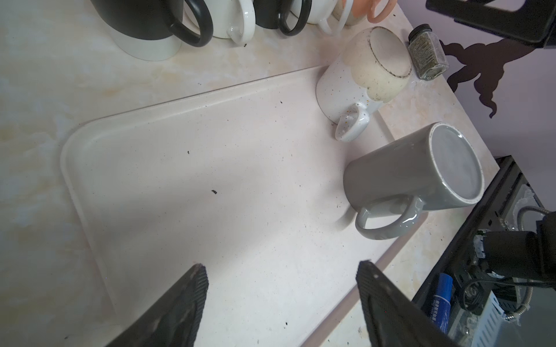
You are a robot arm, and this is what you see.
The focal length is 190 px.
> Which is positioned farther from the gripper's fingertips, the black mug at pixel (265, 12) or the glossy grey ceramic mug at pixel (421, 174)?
The black mug.
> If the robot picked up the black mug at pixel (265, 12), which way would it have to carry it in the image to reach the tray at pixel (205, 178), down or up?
Down.
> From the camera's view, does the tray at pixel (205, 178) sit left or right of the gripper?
Left.
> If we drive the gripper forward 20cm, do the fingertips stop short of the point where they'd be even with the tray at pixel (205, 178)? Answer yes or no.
No.
